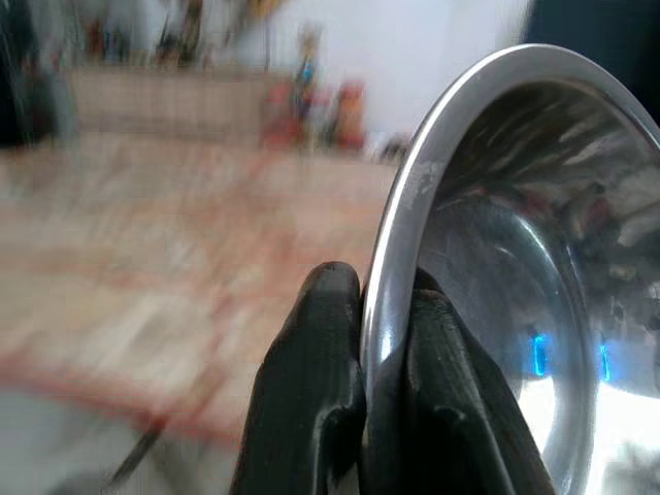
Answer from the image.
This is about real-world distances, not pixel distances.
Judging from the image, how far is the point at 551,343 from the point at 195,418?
Approx. 256 mm.

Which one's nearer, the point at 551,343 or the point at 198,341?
The point at 551,343.

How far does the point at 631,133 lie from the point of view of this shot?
Approx. 132 mm.

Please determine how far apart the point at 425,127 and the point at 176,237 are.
Approx. 565 mm.

